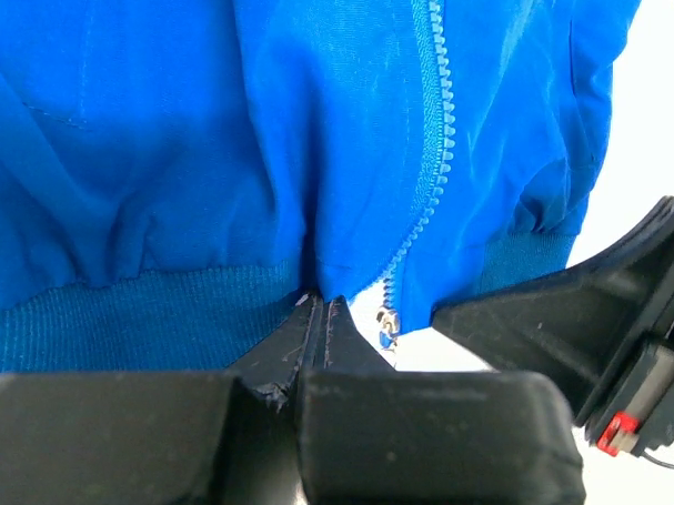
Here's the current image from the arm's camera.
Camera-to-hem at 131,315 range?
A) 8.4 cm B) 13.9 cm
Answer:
B
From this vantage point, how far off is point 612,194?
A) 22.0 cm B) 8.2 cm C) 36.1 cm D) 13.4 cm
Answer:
C
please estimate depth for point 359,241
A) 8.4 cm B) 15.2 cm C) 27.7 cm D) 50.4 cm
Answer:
B
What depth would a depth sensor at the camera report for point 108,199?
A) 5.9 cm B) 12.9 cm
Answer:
B
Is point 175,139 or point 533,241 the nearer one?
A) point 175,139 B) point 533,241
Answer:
A
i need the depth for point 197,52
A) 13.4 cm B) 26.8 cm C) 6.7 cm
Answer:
A
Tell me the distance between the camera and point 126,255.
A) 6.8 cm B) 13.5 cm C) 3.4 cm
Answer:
B
